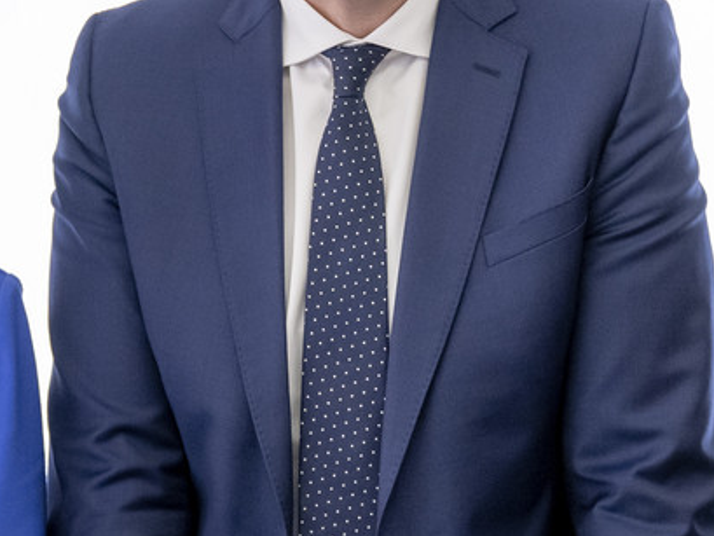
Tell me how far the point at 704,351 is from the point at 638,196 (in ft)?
0.59

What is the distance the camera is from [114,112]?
6.65ft

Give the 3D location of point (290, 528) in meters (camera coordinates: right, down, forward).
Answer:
(-0.07, 0.27, 1.91)

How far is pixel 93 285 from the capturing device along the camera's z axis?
200 centimetres

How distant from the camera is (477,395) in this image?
6.18 feet

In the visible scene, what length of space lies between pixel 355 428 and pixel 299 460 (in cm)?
8

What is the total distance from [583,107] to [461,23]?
17cm

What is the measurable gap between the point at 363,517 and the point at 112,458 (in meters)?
0.29

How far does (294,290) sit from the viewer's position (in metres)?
1.97

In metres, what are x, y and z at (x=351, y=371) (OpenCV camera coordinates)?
(-0.01, 0.11, 1.91)

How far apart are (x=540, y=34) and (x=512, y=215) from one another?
0.22m

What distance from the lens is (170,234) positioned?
6.46 ft

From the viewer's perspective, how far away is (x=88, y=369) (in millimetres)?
1994

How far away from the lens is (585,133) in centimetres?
194

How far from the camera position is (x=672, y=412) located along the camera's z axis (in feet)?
6.25

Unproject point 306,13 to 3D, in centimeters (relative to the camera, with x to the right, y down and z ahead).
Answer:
(-6, -29, 202)

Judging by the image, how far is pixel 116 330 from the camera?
1987mm
